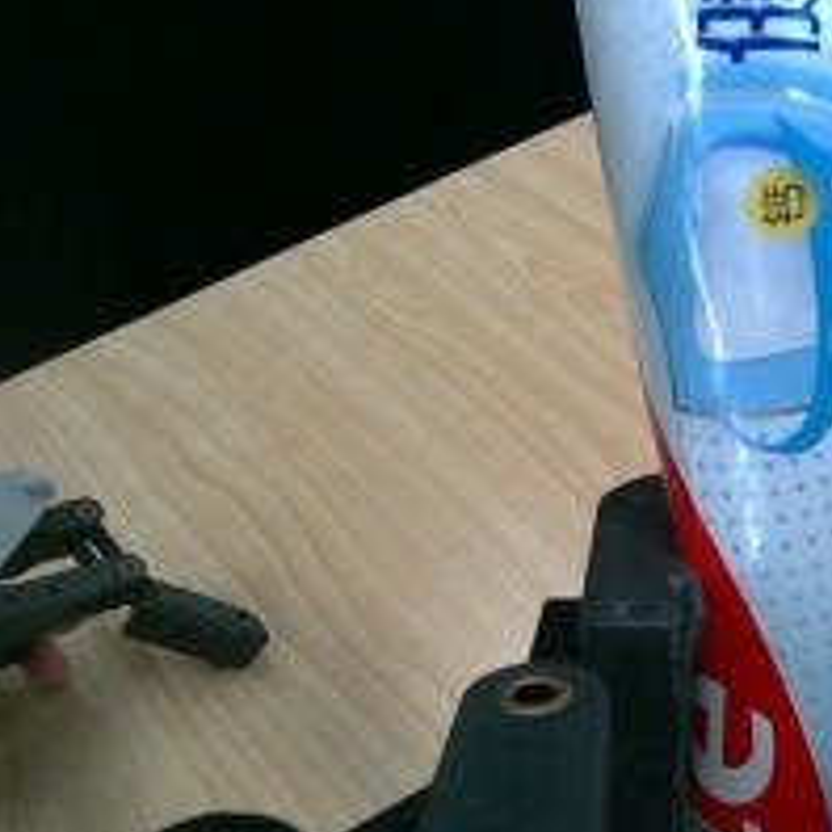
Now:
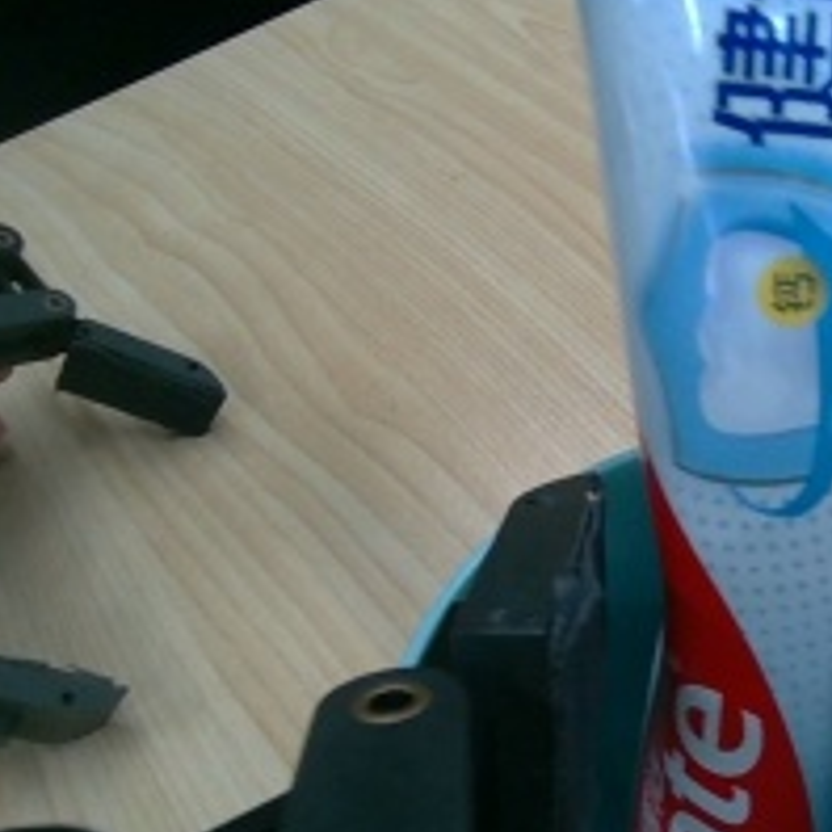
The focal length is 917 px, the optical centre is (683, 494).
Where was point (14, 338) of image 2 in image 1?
[92, 600]
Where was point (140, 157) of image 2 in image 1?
[179, 380]
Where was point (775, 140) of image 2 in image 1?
moved
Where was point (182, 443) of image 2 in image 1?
[225, 675]
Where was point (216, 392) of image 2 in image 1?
[259, 636]
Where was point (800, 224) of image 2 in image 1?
moved
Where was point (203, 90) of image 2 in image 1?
[236, 314]
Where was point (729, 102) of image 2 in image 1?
moved
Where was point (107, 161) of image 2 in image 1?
[148, 383]
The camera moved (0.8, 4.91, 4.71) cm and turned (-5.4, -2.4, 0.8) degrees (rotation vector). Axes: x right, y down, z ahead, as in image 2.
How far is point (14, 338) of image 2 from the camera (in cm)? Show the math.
Match in image 1: (92, 600)
Lens distortion: small
Corrected for the turn = (92, 600) rotated by (5.4, 2.4, -0.8) degrees = (150, 519)
Disparity in y = 519 - 338 = 181 px
Pixels from centre = 519 - 494 = 25 px
Depth = (focal length * move down - pixels from centre * move ahead) / disparity = (917 * 4.91 - 25 * 4.71) / 181 = (4502.47 - 117.75) / 181 = 4384.72 / 181 = 24.2 cm
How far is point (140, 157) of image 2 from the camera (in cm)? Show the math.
Match in image 1: (179, 380)
Lens distortion: small
Corrected for the turn = (179, 380) rotated by (5.4, 2.4, -0.8) degrees = (218, 301)
Disparity in y = 301 - 157 = 144 px
Pixels from centre = 301 - 494 = -193 px
Depth = (focal length * move down - pixels from centre * move ahead) / disparity = (917 * 4.91 - (-193) * 4.71) / 144 = (4502.47 - (-909.03)) / 144 = 5411.5 / 144 = 37.6 cm
